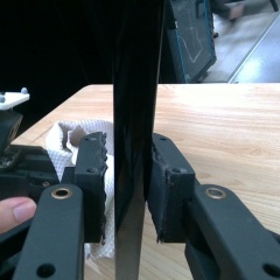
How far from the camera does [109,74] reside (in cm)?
165.6

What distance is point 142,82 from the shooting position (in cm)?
7.3

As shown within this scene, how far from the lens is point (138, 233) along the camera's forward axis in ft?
0.323

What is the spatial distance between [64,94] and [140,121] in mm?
1427

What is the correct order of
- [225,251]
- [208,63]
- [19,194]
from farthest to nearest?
[208,63] > [19,194] > [225,251]

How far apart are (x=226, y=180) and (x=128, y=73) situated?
28.7cm

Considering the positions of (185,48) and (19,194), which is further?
(185,48)

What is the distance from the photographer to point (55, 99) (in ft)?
4.469

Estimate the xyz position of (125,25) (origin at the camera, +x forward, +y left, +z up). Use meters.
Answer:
(0.065, 0.004, 0.030)

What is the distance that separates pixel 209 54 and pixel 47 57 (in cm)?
123.3

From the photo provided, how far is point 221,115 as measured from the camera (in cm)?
44.6

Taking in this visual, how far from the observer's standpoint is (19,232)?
63mm

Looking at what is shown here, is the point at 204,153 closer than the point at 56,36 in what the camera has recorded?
Yes

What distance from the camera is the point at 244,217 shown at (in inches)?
2.64

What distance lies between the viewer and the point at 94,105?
0.621 meters

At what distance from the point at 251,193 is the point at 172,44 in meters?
1.373

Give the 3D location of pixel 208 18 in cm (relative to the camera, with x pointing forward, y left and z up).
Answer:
(191.6, -48.4, 88.2)
